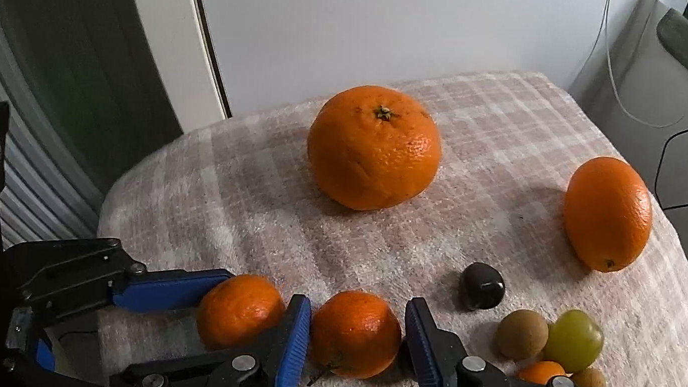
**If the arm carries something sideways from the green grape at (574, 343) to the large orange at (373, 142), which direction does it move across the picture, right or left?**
Left.

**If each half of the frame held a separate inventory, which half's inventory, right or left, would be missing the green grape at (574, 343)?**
Left.

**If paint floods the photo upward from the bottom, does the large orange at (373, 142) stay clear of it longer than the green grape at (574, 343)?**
Yes.

